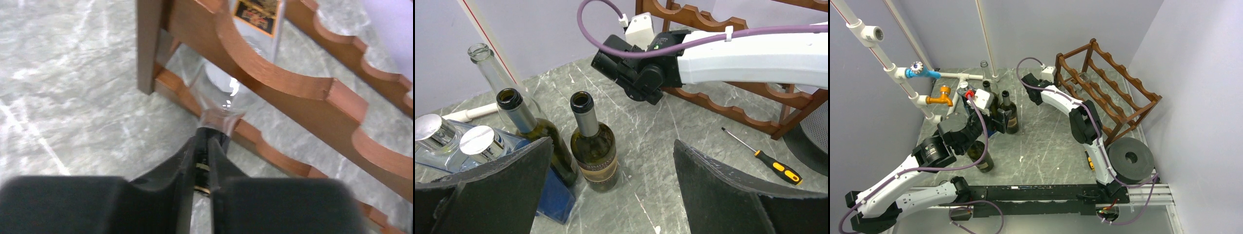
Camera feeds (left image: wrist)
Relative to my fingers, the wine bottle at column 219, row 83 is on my right.
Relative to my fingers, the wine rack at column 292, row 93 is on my right.
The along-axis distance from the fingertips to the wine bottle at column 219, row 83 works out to 4.9 cm.
